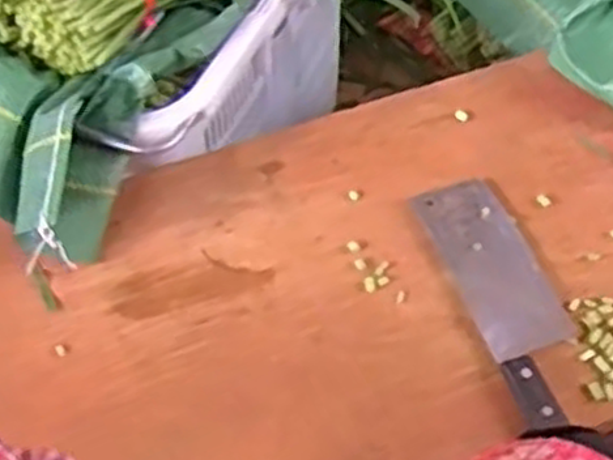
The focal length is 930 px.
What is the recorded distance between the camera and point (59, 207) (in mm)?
720

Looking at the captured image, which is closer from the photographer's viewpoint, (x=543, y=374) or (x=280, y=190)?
(x=543, y=374)

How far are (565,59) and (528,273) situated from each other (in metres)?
0.215

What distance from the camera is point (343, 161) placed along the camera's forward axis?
82.1 centimetres

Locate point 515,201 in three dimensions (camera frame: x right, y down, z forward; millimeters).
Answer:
(176, -24, 778)

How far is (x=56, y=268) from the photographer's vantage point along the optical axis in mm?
764

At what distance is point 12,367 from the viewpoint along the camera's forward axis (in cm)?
70.6

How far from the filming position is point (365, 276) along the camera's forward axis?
0.744 meters

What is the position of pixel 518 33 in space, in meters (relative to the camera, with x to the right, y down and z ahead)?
(0.251, -0.233, 1.085)

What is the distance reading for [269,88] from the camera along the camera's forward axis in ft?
3.163

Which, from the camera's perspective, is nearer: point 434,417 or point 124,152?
point 434,417

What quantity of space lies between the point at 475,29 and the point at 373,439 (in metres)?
0.723

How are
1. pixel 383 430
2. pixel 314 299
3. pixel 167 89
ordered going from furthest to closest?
pixel 167 89 → pixel 314 299 → pixel 383 430

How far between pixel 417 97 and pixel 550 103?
0.122 meters

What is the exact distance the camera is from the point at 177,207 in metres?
0.802

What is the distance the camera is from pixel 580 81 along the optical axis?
818 mm

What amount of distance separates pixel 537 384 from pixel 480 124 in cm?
26.8

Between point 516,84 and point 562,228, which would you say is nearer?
point 562,228

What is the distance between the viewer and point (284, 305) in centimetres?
73.6

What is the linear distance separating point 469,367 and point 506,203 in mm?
158

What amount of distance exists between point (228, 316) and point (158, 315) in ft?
0.179

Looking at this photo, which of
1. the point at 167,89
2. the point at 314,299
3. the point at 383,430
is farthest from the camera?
the point at 167,89

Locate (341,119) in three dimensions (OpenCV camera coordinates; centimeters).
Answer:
(3.3, -10.3, 86.2)
